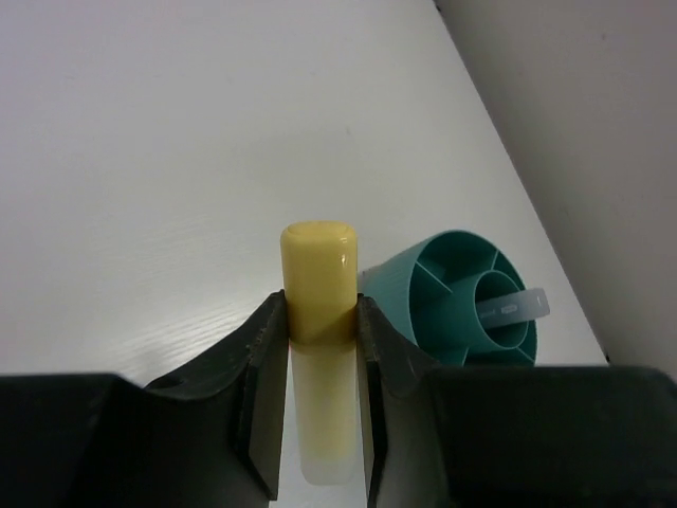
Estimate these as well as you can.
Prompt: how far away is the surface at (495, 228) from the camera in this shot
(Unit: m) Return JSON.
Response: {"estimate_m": 0.551}

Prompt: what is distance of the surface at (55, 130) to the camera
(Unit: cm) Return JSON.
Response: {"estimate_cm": 31.5}

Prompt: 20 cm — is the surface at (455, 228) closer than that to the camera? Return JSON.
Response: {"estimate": false}

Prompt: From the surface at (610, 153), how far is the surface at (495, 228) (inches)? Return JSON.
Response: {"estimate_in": 8.0}

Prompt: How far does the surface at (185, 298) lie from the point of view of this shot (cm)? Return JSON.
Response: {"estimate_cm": 32.7}

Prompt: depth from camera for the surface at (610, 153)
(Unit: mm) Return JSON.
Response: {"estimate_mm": 576}

